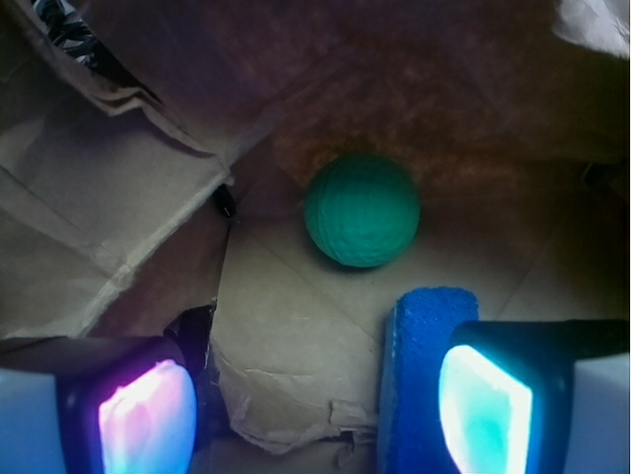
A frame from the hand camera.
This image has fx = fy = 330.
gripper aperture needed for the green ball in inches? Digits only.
1.5

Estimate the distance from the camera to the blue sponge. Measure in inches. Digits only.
3.3

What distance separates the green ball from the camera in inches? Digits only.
4.0

